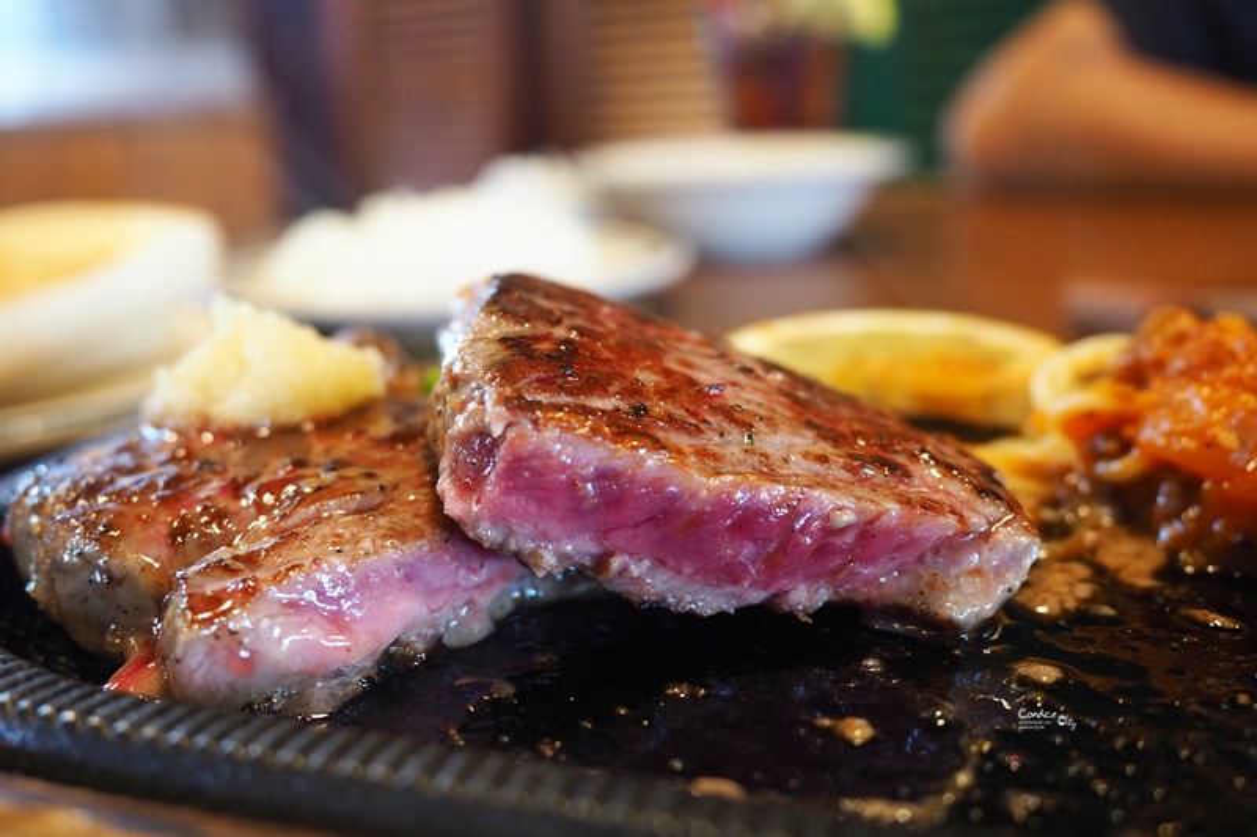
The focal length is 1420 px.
Prompt: Check: the white plate at (432, 305) nearer than 10in to camera? Answer in JSON.
Response: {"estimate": false}

Prompt: Which is closer to the camera if you compare point (66, 421) and the white bowl at (747, 187)? Answer in JSON.
Response: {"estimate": "point (66, 421)"}

Prompt: Which one is more distant from the lens: point (238, 567) or point (483, 236)? Answer in JSON.
Response: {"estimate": "point (483, 236)"}

Prompt: What's the camera's distance to point (1210, 570)? [inches] No need to be exact. Answer in JSON.
Response: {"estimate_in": 13}

